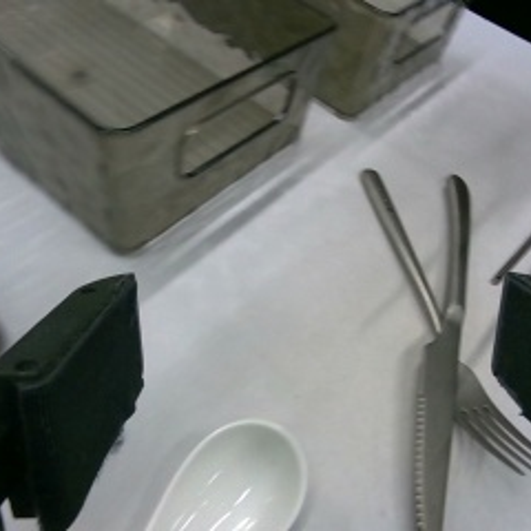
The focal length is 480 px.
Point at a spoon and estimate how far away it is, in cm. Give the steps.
Location: (233, 487)
Edge pixels: (175, 474), (306, 474)
Apparent size = 306 - 175 = 131 px
Physical size: about 4.9 cm
Depth = focal length * physical size / apparent size = 480 * 4.9 / 131 = 18.0 cm
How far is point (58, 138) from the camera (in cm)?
19.7
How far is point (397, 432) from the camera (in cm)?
20.9
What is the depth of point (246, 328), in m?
0.224
